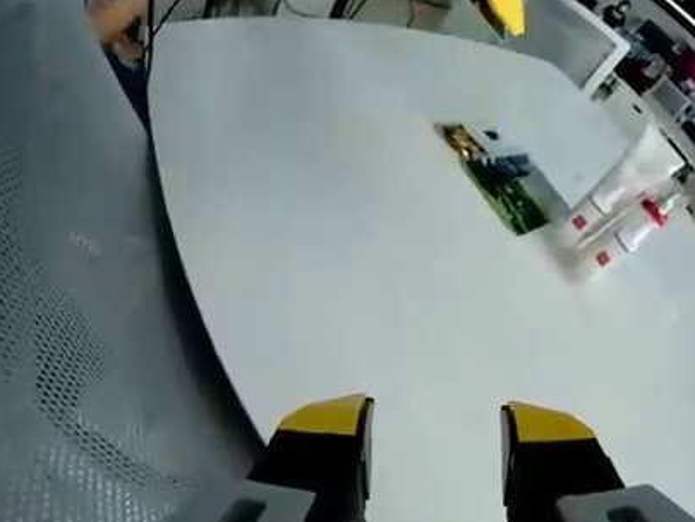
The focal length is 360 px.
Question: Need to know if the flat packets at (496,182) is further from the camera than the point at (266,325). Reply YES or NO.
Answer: YES

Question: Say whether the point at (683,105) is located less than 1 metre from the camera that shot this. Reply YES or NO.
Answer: NO

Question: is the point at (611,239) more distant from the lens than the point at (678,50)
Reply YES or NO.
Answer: NO

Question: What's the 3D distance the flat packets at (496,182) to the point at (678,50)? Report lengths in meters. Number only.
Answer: 4.96

